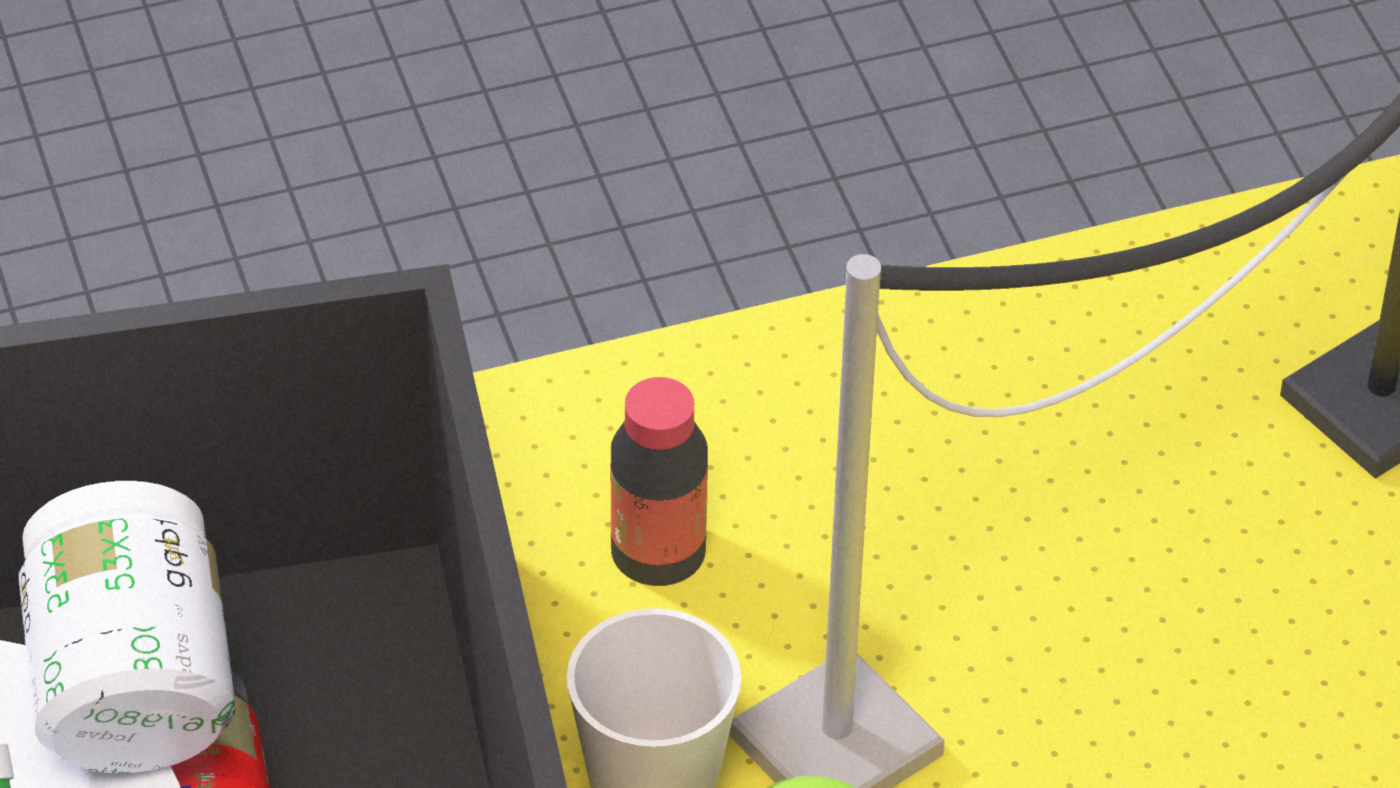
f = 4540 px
Comparing the spot at pixel column 355, row 187 and the jar at column 124, row 628, the more distant object is the spot at pixel column 355, row 187.
The distance from the camera to the spot at pixel column 159, row 133 is 3.3 m.
Relative to the camera, the bottle at column 658, row 485 sits at a depth of 1.9 m.
In camera coordinates, the spot at pixel column 1390, row 89 has a depth of 3.4 m.
The depth of the cup at column 653, row 699 is 1.9 m.
The spot at pixel column 707, row 724 lies at roughly 1.8 m from the camera.
